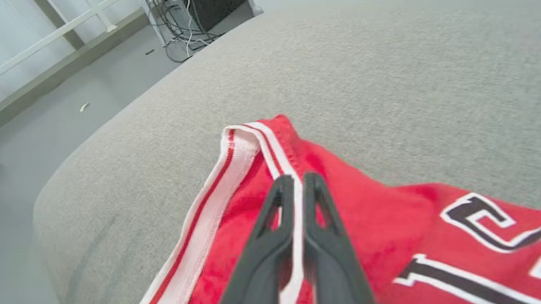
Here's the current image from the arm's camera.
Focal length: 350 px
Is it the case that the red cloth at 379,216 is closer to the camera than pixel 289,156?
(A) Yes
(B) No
(A) Yes
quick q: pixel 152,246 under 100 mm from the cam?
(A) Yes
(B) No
(B) No
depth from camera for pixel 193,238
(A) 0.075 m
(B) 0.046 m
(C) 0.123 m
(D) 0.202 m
(D) 0.202 m
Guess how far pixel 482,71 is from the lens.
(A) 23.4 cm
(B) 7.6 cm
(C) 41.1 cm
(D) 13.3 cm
(A) 23.4 cm
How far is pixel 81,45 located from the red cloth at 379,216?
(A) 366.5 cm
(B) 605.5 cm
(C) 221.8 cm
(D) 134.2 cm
(C) 221.8 cm
